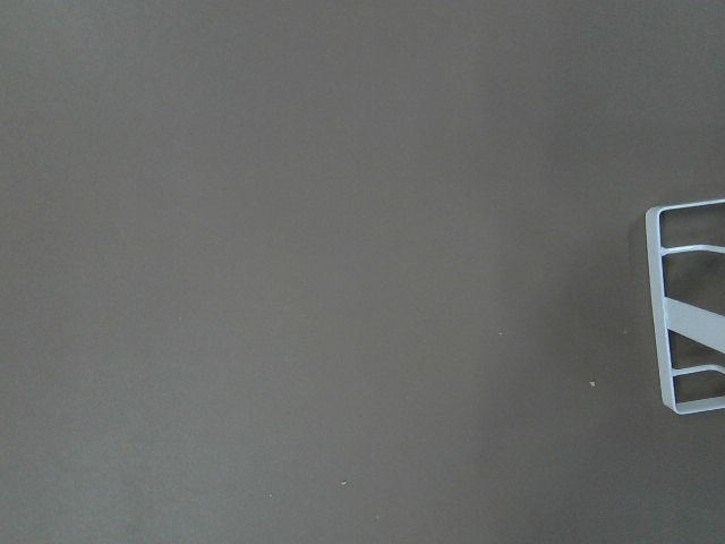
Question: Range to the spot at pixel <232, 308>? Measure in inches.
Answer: The spot at pixel <232, 308> sits about 13.6 in away.

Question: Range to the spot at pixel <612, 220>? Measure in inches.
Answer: The spot at pixel <612, 220> sits about 13.0 in away.

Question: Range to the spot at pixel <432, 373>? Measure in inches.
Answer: The spot at pixel <432, 373> sits about 13.6 in away.

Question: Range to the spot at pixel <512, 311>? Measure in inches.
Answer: The spot at pixel <512, 311> sits about 13.4 in away.

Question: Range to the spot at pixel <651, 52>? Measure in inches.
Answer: The spot at pixel <651, 52> sits about 12.5 in away.

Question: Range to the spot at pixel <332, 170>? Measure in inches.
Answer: The spot at pixel <332, 170> sits about 13.1 in away.

